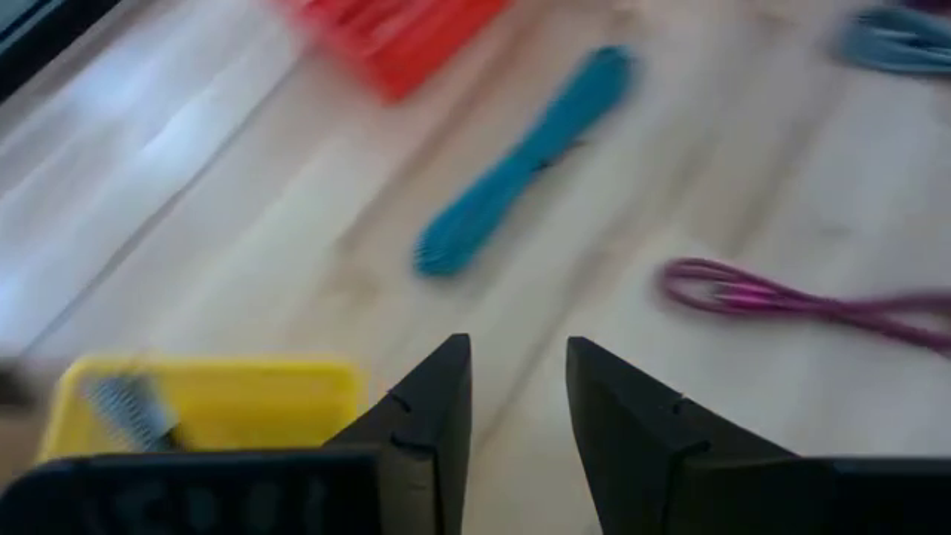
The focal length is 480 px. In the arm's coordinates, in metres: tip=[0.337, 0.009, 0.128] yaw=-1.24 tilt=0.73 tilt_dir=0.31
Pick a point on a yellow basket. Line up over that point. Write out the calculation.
Yellow basket: pixel (195, 390)
Where the gripper would land: (498, 411)
Error right in the image ≈ -0.119 m
Error up in the image ≈ 0.004 m
Image right, in the arm's axes = (cos(yaw), sin(yaw)) = (cos(-1.24), sin(-1.24)) = (0.325, -0.946)
Image up, in the arm's axes = (-sin(yaw), cos(yaw)) = (0.946, 0.325)
Move = error right × image right + error up × image up = -0.119 × (0.325, -0.946) + 0.004 × (0.946, 0.325) = (-0.035, 0.114) m
Target = tip + move = (0.337, 0.009) + (-0.035, 0.114) = (0.302, 0.123) m
Length of the move = √((-0.035)² + 0.114²) = 0.119 m
Lined up to begin with (within 0.02 m)? 0.119 ≥ 0.02, so no
